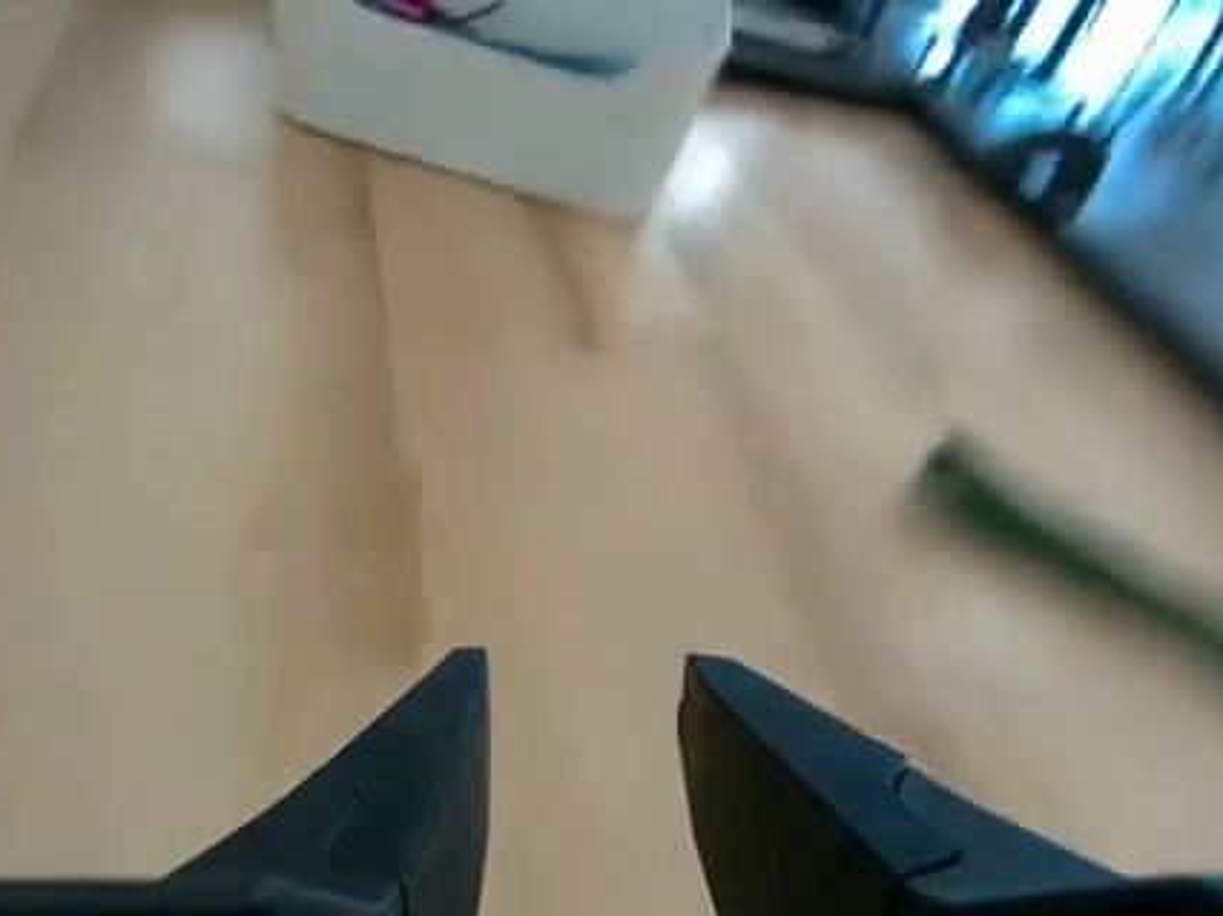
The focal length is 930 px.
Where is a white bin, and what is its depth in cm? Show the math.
Pixel: (561, 133)
Edge pixels: (282, 107), (696, 107)
Span in pixels = 696 − 282 = 414 px
True span ≈ 17.8 cm
Depth = focal length × true span ÷ span in pixels = 930 × 17.8 ÷ 414 = 40.0 cm
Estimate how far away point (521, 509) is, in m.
0.27
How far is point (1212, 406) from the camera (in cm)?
43.3
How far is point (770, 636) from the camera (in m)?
0.26
